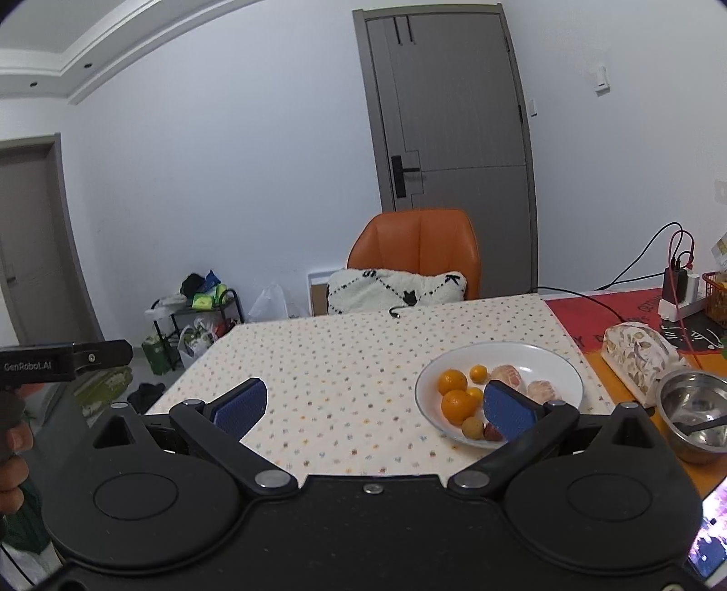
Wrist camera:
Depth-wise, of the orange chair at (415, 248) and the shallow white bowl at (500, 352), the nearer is the shallow white bowl.
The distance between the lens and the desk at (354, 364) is 21.8in.
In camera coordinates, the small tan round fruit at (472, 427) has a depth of 13.1in.
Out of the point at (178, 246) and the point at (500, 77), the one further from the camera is the point at (178, 246).
